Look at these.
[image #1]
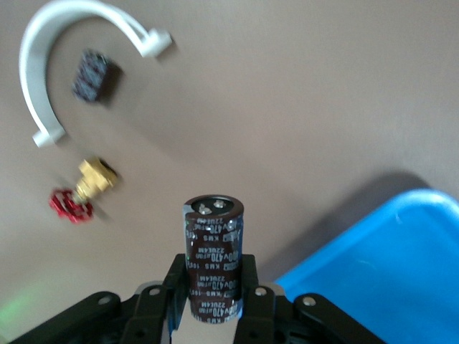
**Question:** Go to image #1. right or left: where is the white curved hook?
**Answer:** Left

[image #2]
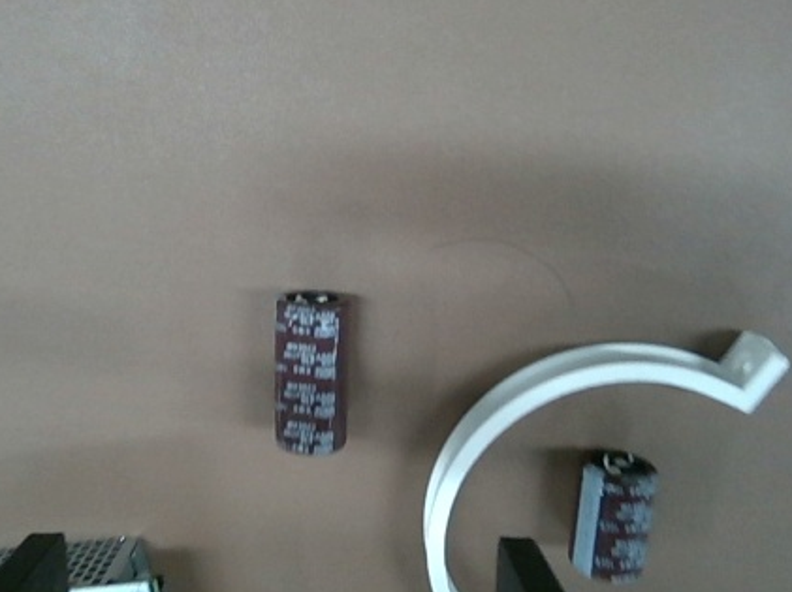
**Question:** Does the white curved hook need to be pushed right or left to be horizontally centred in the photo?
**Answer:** Left

